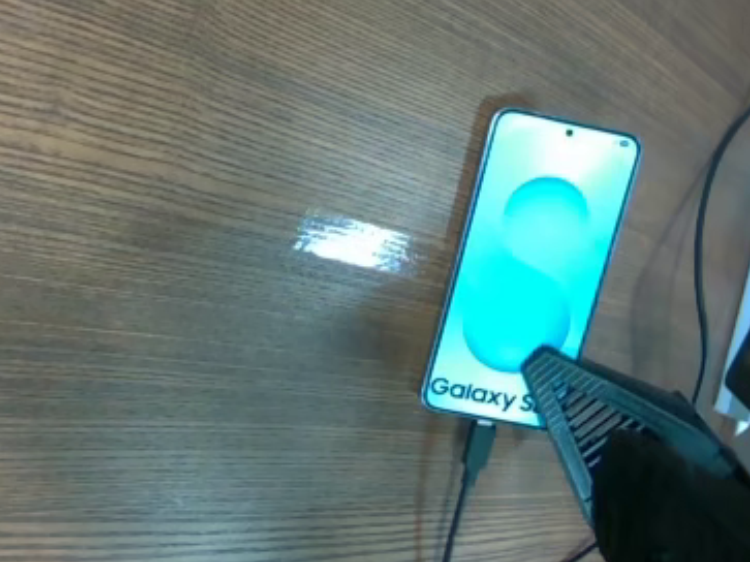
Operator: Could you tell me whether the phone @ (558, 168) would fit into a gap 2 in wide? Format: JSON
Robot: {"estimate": false}
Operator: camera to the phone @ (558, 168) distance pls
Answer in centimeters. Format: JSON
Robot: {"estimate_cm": 30.9}
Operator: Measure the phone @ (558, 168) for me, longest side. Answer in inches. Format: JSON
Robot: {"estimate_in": 5.8}
